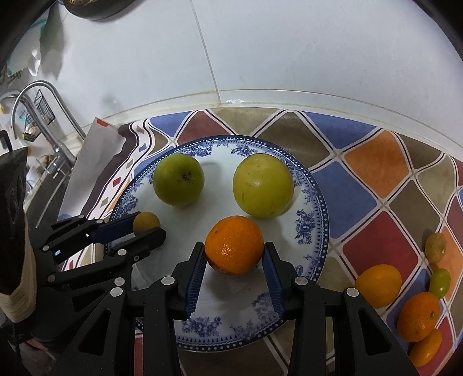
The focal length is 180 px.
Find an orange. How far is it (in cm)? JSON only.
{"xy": [233, 245], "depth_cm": 9.9}
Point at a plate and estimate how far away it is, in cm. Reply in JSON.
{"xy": [233, 313], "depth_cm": 10.4}
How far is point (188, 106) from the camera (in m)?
0.222
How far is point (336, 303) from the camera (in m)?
0.060
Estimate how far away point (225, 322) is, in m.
0.100
